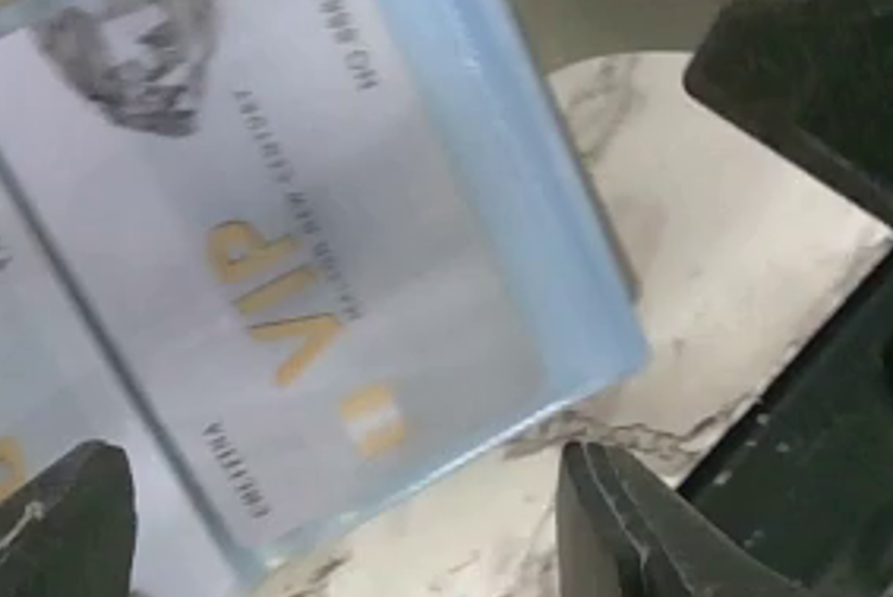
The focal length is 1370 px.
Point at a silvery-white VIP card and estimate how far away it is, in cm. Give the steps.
Location: (203, 118)
Edges: (95, 313), (439, 140)
Apparent span = √((439 − 95)² + (313 − 140)²) = 385 px
Actual span ≈ 5.4 cm
Distance = focal length × actual span ÷ apparent span = 1370 × 5.4 ÷ 385 = 19.2 cm
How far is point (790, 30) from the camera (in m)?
0.142
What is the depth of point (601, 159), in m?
0.247
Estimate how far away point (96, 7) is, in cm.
18.1
